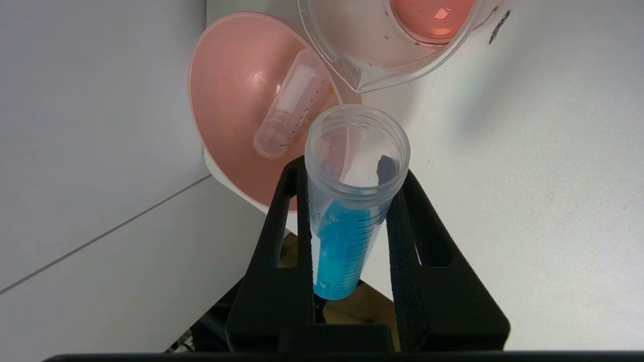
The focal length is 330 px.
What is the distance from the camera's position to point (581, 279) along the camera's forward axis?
0.240 m

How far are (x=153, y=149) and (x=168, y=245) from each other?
0.171 meters

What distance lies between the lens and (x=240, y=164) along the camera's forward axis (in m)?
0.296

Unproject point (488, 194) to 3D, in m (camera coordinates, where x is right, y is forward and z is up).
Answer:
(0.132, 0.251, -0.013)

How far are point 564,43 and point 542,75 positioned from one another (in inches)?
0.76

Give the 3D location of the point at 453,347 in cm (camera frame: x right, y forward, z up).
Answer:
(2.7, 6.5, -3.4)

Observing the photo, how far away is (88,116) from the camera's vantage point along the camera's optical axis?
0.888 ft

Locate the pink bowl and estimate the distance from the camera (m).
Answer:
(231, 90), 0.286 m

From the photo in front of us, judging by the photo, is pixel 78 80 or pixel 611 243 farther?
pixel 78 80

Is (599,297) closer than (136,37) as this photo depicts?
Yes

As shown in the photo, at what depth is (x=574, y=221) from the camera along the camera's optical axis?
0.226m

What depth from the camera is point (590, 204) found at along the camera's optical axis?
8.50 inches

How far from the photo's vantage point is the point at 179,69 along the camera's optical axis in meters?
0.325

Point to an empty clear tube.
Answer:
[289, 112]

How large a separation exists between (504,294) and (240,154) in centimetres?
26.5

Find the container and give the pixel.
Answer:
(352, 50)

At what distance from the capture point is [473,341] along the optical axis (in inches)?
2.50

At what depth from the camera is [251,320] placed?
67mm

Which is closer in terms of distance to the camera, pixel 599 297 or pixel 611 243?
pixel 611 243

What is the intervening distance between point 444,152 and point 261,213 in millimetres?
506
